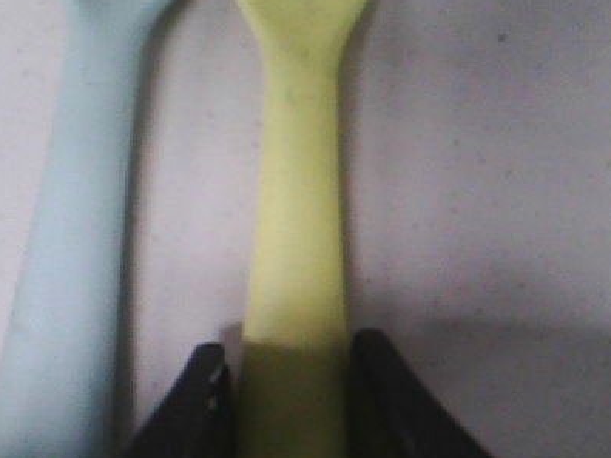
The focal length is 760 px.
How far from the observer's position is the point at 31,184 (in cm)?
13.5

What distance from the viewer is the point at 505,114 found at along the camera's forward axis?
133 millimetres

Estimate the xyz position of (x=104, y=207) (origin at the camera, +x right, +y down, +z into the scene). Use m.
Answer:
(-0.035, -0.004, 0.130)

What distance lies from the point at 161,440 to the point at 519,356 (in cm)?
7.0

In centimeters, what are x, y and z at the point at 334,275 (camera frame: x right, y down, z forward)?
(0.4, 0.7, 12.1)

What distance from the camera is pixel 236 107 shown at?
0.436 ft

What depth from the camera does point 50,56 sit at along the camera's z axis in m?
0.136

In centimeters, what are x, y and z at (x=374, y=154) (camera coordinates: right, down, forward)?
(1.2, -1.3, 13.3)

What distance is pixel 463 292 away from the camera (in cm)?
13.2

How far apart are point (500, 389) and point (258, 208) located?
5.1 centimetres

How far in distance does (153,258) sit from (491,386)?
0.202ft

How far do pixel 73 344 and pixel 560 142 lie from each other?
9.0 centimetres

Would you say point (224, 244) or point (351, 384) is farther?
point (224, 244)

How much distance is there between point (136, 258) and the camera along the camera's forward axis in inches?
5.18

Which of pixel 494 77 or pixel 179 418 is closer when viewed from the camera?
pixel 179 418

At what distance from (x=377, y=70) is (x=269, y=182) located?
0.096ft

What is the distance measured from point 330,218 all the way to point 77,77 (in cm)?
5.2

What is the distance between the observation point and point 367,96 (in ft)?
0.436

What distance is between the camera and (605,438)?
0.131 metres

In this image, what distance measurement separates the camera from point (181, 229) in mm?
132

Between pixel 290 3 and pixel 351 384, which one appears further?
pixel 290 3
